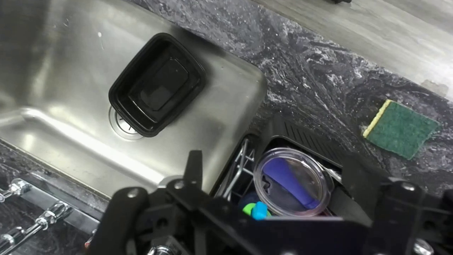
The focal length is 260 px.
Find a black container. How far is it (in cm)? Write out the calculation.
Location: (159, 83)
Edges: (124, 119), (188, 51)
Size in pixels = sqrt((188 - 124)**2 + (119 - 51)**2) = 93 px
True size ~ 22.2 cm
Distance from the camera = focal length * true size / size in pixels = 260 * 22.2 / 93 = 62.1 cm
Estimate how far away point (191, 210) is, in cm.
9.7
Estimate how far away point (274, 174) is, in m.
0.308
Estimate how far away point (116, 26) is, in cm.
60.1
